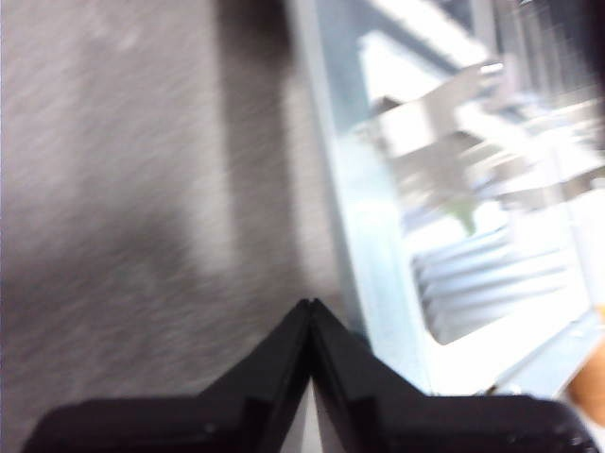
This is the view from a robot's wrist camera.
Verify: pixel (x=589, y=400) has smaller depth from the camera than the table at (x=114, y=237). No
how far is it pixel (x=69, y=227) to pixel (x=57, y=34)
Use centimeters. Approx. 5.4 centimeters
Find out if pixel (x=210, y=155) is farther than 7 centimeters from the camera Yes
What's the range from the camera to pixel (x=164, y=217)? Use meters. Approx. 0.132 meters
